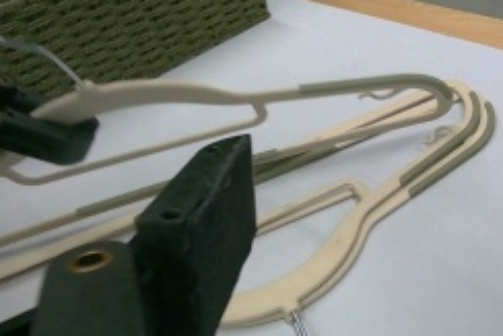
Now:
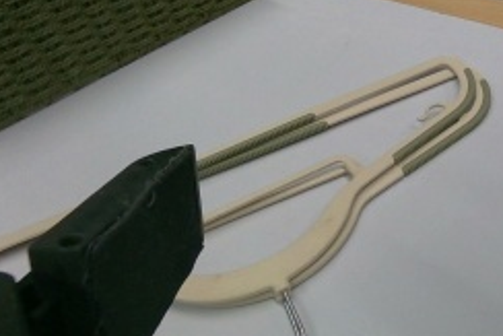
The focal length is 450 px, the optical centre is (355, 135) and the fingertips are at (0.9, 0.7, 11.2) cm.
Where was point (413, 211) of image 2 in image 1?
[419, 233]
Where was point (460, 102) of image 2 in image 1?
[466, 124]
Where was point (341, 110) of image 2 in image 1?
[350, 133]
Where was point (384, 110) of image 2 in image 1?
[392, 133]
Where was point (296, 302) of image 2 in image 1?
[306, 323]
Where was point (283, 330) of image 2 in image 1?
out of view
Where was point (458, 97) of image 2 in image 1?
[464, 120]
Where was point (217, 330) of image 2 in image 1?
out of view
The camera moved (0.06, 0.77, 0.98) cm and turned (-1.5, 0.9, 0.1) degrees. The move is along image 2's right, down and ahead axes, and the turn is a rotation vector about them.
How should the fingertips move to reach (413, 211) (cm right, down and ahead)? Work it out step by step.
Match in image 1: (419, 233)
Lens distortion: small
With the camera's turn undone = (419, 233) rotated by (1.5, -0.9, -0.1) degrees = (412, 220)
Parallax in y = 220 - 211 = 9 px, too small to triangulate
Estimated depth: about 27.4 cm
Right of the camera = (x - centre x) * depth / focal length = (413 - 355) * 27.4 / 450 = 3.5 cm
Down from the camera = (y - centre y) * depth / focal length = (211 - 135) * 27.4 / 450 = 4.6 cm
Offset = (right, down, depth) - fingertips = (3.5, 4.6, 27.4) - (0.9, 0.7, 11.2) = (2.6, 3.9, 16.2) cm
Between the fingers? no
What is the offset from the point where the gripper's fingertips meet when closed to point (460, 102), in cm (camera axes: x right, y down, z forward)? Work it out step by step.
Match in image 1: (466, 124)
Lens distortion: small, but the parallax is too slight for a reliable depth
Estimated depth: about 34.0 cm
Right of the camera = (x - centre x) * depth / focal length = (460 - 355) * 34.0 / 450 = 7.9 cm
Down from the camera = (y - centre y) * depth / focal length = (102 - 135) * 34.0 / 450 = -2.5 cm
Offset = (right, down, depth) - fingertips = (7.9, -2.5, 34.0) - (0.9, 0.7, 11.2) = (7.0, -3.2, 22.8) cm
Between the fingers? no
